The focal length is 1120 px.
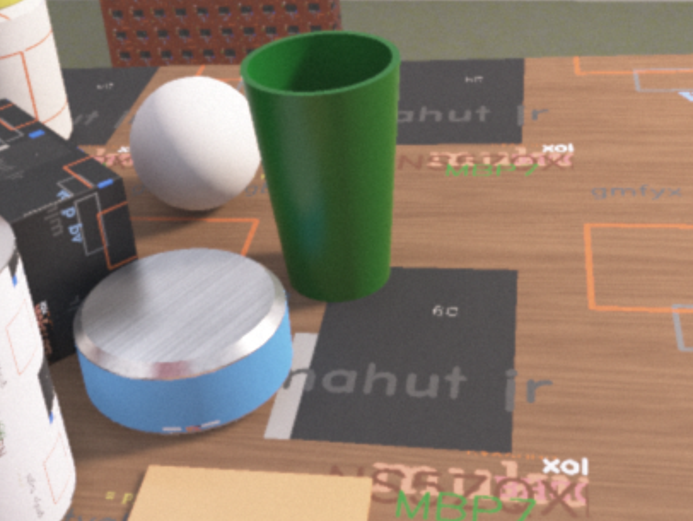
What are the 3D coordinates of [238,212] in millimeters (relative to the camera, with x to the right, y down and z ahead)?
(-55, -24, 564)

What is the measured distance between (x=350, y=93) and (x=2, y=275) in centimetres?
15.8

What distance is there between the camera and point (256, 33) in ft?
8.20

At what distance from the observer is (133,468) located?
16.23 inches

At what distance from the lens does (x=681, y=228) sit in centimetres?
52.3

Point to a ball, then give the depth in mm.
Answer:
[193, 144], 525 mm

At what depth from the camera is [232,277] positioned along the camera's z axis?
451mm

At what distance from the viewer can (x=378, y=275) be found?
493mm

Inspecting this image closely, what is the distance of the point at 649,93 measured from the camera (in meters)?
0.64

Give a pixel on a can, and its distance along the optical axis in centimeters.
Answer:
[183,342], 41.6 centimeters

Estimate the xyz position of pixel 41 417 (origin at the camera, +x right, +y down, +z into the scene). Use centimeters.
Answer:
(-10.1, 5.2, 36.7)

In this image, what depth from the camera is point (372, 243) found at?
1.575ft

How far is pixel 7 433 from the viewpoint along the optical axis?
351 mm

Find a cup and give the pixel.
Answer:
(328,156)
